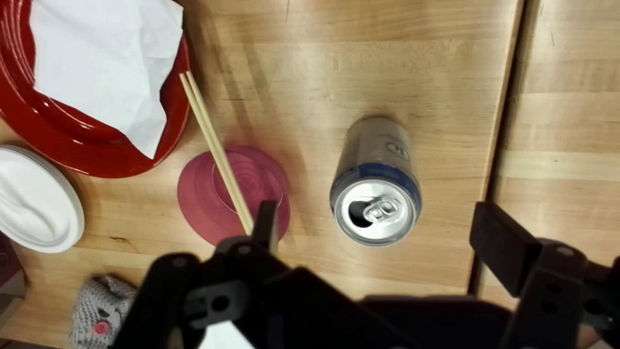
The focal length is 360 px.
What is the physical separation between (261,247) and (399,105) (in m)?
0.248

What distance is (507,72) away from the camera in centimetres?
30.1

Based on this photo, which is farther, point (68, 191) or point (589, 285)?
point (68, 191)

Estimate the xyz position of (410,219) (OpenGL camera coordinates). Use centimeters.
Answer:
(6.8, -3.0, -24.0)

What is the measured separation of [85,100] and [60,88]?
2.9 cm

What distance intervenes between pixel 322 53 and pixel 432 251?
0.238 m

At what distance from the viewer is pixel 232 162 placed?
379 millimetres

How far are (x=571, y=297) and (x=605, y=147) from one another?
0.978ft

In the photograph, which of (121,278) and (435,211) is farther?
(121,278)

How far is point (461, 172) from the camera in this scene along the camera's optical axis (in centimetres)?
34.5

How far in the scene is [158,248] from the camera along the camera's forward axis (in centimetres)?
46.5

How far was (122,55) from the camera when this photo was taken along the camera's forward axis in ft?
1.138

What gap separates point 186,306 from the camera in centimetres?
9.6

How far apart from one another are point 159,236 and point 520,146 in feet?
1.378

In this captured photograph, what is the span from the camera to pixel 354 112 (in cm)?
33.7

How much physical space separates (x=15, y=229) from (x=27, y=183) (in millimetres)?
83

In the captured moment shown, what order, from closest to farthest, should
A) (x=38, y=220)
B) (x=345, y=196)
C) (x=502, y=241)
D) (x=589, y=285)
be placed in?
1. (x=589, y=285)
2. (x=502, y=241)
3. (x=345, y=196)
4. (x=38, y=220)

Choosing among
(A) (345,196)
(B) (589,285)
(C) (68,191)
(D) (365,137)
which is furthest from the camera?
(C) (68,191)

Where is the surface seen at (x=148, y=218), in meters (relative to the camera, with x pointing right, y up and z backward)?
(-0.203, -0.055, -0.446)

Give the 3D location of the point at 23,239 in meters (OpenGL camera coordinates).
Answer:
(-0.390, -0.087, -0.482)

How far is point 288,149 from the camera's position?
1.203ft

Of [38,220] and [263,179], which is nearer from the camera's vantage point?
[263,179]

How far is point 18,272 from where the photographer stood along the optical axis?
0.541 m
